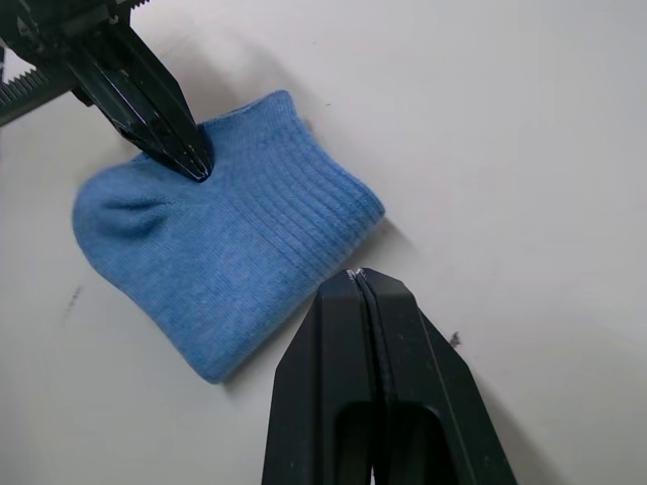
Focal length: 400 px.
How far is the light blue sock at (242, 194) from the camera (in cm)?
14.9
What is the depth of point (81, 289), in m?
0.170
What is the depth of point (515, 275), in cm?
12.4
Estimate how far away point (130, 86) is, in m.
0.159
